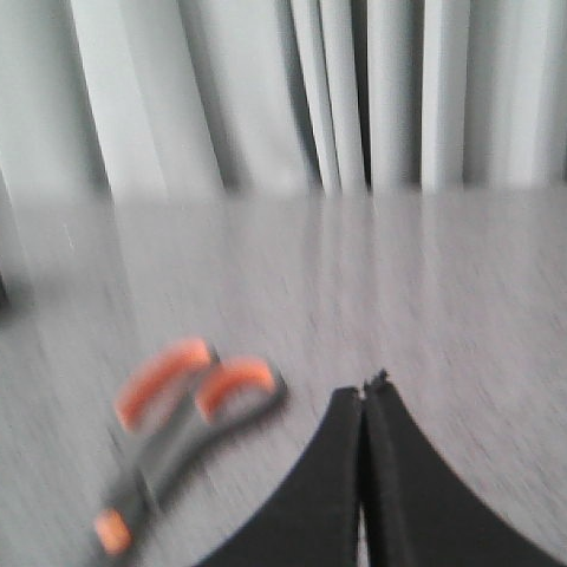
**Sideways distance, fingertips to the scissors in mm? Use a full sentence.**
The left/right displacement of the scissors relative to the tool tip is 87 millimeters to the left.

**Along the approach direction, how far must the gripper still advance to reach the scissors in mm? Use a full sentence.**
The forward distance from the fingertips along the gripper's axis to the scissors is 99 millimeters.

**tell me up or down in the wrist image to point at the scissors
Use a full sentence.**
In the gripper's camera frame, the direction toward the scissors is down.

